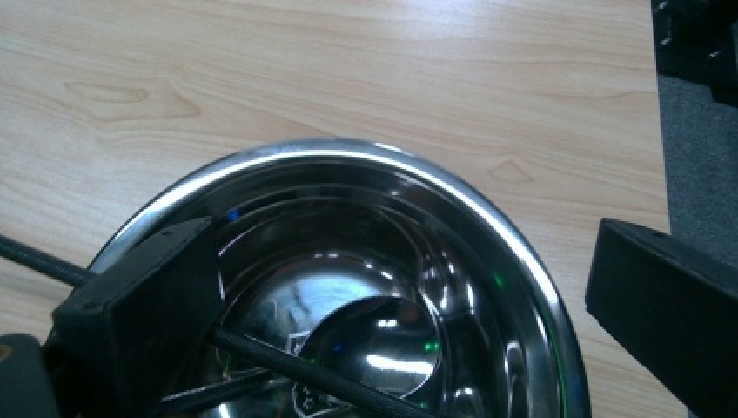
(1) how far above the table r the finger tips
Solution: The drop is 0.047 m.
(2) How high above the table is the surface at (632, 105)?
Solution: Its height is 0.000 m.
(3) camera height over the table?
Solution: It's 0.154 m up.
